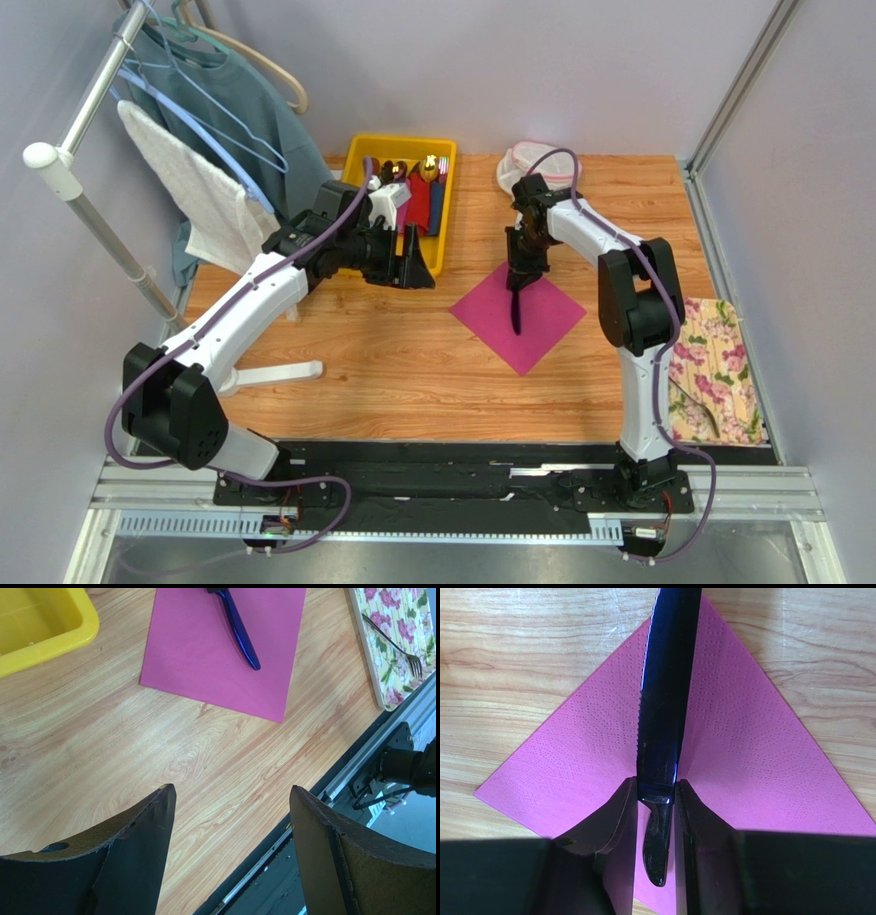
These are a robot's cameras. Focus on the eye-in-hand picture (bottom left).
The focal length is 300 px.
- Depth-wise, which is further back, the tray near <15, 660> or the surface at <209, 668>?
- The surface at <209, 668>
- The surface at <156, 641> and the tray near <15, 660>: distance? Roughly is fine.
- ~14 centimetres
- How far is the surface at <414, 775> from where the picture was taken? Roughly is fine.
- ~46 centimetres
- Is the separation between the surface at <143, 806> and the camera under 7 centimetres?
- No
- Nearer to camera: the surface at <156, 641>, or the surface at <260, 635>?
- The surface at <156, 641>
- How much distance lies between the surface at <260, 635> and the surface at <253, 815>, point to point? Roughly is fine.
- ~24 centimetres
- Tell me how far into the scene the surface at <231, 869> sits, measured from the camera. Roughly is fine.
- ~39 centimetres
- How far does the surface at <253, 815> lie from the point of view of this shot? Roughly is fine.
- ~40 centimetres
